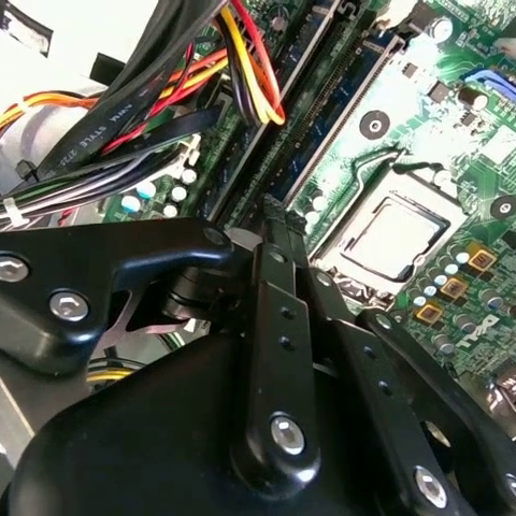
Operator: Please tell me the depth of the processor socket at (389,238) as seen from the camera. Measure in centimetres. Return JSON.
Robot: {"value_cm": 19.1}
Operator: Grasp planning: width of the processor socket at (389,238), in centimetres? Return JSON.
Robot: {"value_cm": 5.5}
